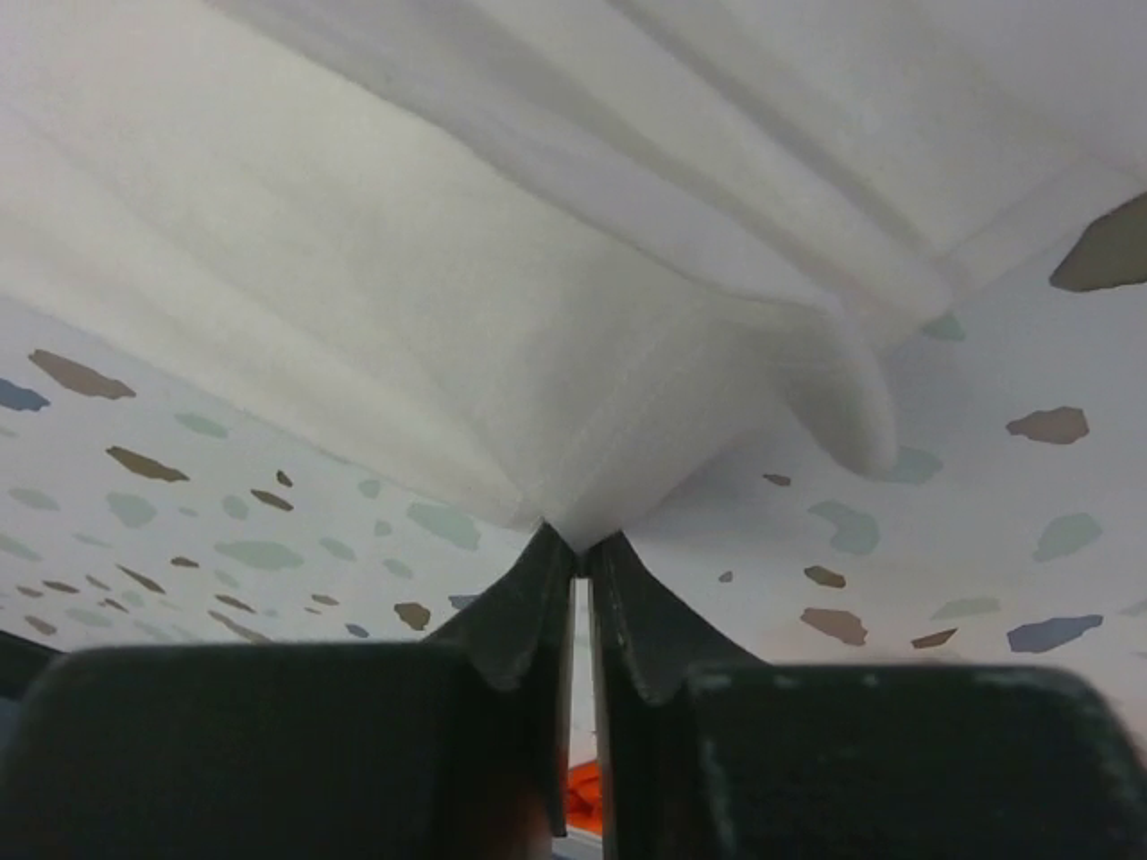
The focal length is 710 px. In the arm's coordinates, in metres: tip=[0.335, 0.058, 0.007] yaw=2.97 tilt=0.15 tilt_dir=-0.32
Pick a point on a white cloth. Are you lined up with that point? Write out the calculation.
White cloth: pixel (520, 251)
Where the gripper would land: (583, 516)
Offset right in the picture ≈ -0.008 m
Offset up in the picture ≈ 0.065 m
Picture right, in the arm's axes = (cos(yaw), sin(yaw)) = (cos(2.97), sin(2.97)) = (-0.985, 0.171)
Picture up, in the arm's axes = (-sin(yaw), cos(yaw)) = (-0.171, -0.985)
Move = offset right × picture right + offset up × picture up = -0.008 × (-0.985, 0.171) + 0.065 × (-0.171, -0.985) = (-0.003, -0.065) m
Goal = tip + move = (0.335, 0.058) + (-0.003, -0.065) = (0.332, -0.007) m
Distance to move = √((-0.003)² + (-0.065)²) = 0.065 m
Lined up (within 0.02 m)? 0.065 ≥ 0.02, so no
